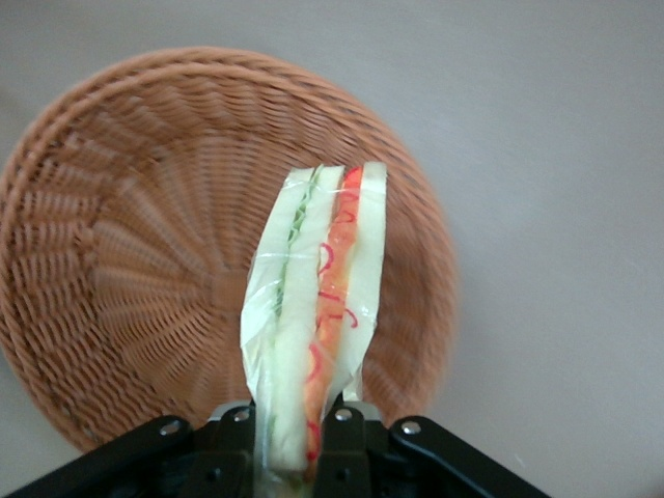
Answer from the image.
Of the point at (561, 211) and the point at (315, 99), the point at (561, 211) is lower.
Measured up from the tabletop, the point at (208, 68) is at 5 cm.
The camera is 28 cm above the tabletop.
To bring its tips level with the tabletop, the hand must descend 13 cm.
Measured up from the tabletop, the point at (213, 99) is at 4 cm.
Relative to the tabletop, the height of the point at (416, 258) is 4 cm.
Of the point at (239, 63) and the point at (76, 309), the point at (76, 309) is lower.
